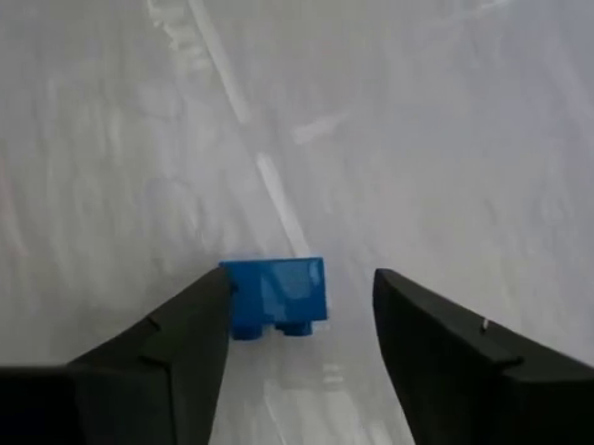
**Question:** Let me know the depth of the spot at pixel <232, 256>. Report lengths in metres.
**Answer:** 0.156

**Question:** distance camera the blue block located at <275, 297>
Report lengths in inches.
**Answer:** 4.7

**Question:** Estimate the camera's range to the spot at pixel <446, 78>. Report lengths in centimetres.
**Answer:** 19.3

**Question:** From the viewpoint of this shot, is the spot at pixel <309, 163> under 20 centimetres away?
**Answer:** Yes.

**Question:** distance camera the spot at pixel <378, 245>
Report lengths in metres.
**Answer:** 0.171

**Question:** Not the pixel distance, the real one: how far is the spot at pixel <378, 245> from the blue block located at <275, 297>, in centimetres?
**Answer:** 6.6

